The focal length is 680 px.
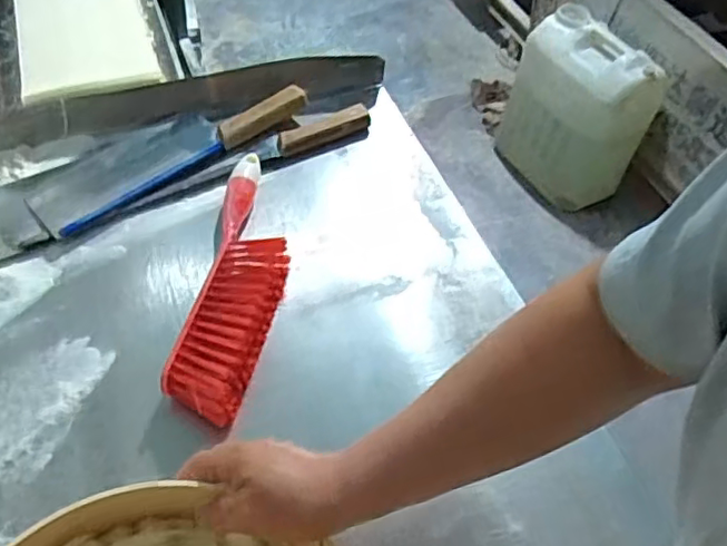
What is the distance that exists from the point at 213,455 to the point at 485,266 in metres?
0.346

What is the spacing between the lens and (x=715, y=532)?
29.2cm

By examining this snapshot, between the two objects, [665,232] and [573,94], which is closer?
[665,232]

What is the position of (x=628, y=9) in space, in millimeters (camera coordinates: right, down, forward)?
(621, -619, 1630)

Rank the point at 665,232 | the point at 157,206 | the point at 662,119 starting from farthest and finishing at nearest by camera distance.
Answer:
the point at 662,119 → the point at 157,206 → the point at 665,232

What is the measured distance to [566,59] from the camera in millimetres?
1526

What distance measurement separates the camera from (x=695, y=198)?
334 mm

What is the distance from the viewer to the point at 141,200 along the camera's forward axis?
69.0 cm

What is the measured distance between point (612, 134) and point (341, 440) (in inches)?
50.89

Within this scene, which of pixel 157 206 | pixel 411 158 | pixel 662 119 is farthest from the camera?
pixel 662 119

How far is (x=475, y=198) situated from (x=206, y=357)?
130.7 cm

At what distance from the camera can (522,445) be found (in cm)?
41.8

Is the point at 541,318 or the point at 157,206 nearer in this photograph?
the point at 541,318

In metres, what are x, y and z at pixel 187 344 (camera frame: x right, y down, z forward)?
(-0.147, 0.060, 0.559)

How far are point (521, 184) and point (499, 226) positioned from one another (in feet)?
0.461

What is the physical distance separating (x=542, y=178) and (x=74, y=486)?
1.399 m

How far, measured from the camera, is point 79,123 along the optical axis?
2.451ft

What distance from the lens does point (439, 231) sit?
710mm

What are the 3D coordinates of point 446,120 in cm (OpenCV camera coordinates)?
(23.2, -42.5, 191.1)

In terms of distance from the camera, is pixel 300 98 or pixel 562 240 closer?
pixel 300 98

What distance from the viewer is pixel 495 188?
1755 mm

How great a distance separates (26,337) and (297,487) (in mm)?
330

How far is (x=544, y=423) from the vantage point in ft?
1.353
